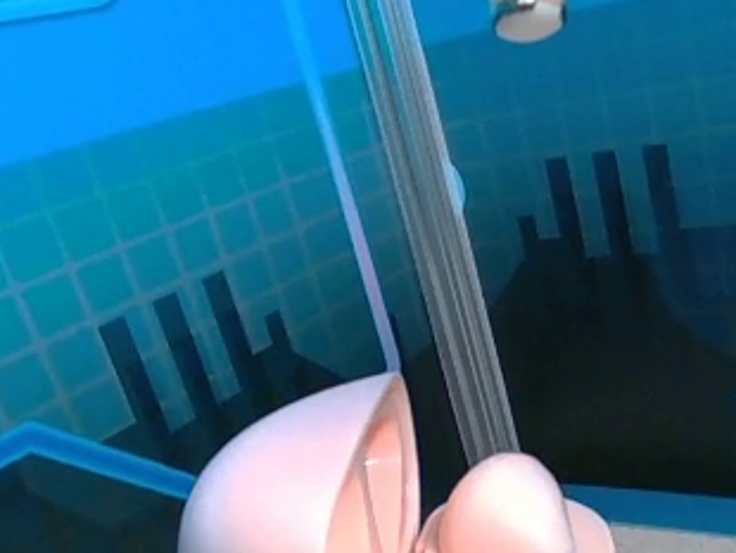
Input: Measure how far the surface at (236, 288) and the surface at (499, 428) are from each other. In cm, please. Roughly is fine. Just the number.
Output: 31
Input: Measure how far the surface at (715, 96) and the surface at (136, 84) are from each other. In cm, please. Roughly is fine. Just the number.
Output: 39
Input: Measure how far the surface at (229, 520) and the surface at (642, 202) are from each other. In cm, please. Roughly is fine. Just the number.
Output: 68
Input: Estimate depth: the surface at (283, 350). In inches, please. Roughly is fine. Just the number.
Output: 28
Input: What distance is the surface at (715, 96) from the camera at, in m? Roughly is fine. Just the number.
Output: 0.64
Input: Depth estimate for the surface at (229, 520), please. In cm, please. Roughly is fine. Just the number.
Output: 7
